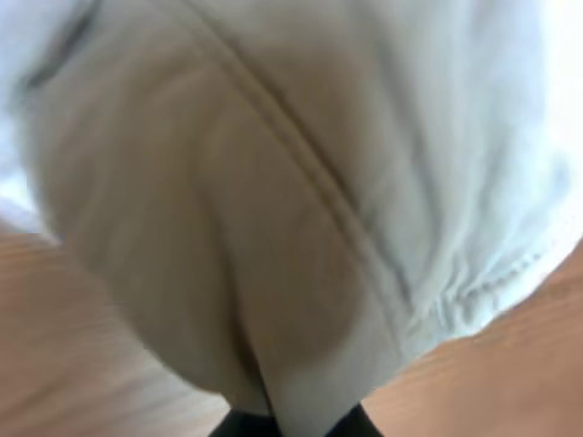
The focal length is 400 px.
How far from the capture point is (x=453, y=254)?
0.211 meters

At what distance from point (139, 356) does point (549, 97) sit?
255 millimetres

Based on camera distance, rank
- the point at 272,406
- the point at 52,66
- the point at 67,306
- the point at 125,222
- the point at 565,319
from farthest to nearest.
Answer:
the point at 565,319 > the point at 67,306 > the point at 125,222 > the point at 52,66 > the point at 272,406

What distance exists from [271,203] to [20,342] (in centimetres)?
14.8

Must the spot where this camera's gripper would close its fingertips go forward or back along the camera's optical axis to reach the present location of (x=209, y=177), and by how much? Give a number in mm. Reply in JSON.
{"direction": "forward", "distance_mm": 81}

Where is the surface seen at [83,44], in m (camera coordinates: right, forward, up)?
(-0.082, 0.156, 0.069)

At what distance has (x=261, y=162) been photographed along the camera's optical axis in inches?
7.01

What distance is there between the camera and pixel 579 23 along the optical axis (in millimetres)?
189

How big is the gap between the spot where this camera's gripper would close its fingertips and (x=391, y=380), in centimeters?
18.0

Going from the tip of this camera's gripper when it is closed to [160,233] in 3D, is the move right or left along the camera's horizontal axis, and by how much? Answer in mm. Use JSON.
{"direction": "left", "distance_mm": 59}

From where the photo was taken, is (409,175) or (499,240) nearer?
(409,175)

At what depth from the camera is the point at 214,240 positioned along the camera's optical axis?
17.7 cm

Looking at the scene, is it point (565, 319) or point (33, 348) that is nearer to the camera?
point (33, 348)

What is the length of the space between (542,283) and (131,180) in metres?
0.247

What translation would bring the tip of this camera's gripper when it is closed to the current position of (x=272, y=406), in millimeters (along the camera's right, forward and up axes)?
(-4, -33, 4)

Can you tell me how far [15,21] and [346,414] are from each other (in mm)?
181

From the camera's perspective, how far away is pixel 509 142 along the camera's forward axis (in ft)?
0.655

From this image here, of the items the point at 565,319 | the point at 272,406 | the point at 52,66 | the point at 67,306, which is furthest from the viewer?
the point at 565,319

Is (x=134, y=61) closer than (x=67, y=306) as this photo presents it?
Yes

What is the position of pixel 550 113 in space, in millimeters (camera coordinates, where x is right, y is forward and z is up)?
(134, 199, 54)

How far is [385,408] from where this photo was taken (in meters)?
0.259

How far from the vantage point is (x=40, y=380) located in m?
0.210

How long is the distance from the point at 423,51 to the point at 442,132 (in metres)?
0.039

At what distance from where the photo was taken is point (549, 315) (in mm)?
257

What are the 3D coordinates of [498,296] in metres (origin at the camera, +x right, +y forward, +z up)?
(0.127, 0.237, -0.048)

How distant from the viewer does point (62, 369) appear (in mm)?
210

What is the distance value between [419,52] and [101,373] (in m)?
0.230
